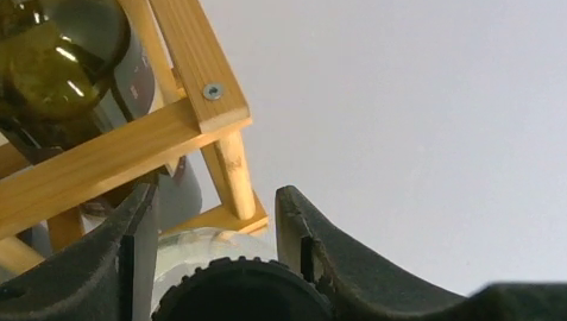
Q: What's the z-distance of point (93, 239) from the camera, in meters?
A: Approx. 0.098 m
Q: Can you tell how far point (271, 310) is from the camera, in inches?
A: Approx. 3.0 in
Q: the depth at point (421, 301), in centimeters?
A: Approx. 7.1 cm
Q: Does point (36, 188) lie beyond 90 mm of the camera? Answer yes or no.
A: Yes
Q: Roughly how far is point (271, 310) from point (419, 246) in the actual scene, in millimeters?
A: Approx. 348 mm
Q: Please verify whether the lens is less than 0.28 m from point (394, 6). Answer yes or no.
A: No
